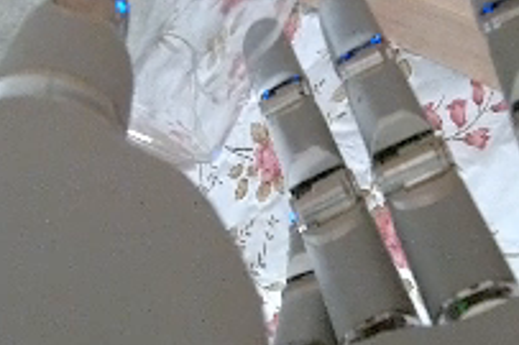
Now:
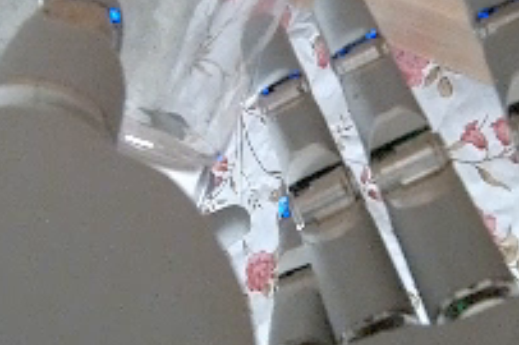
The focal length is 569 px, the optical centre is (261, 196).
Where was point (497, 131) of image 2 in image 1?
[452, 113]
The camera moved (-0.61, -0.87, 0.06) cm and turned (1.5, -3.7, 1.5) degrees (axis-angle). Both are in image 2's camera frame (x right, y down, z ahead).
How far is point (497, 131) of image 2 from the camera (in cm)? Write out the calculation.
Same point in image 1: (452, 113)
Lens distortion: small, but non-square pixels can throw off triangulation
Estimated depth ≈ 54.3 cm
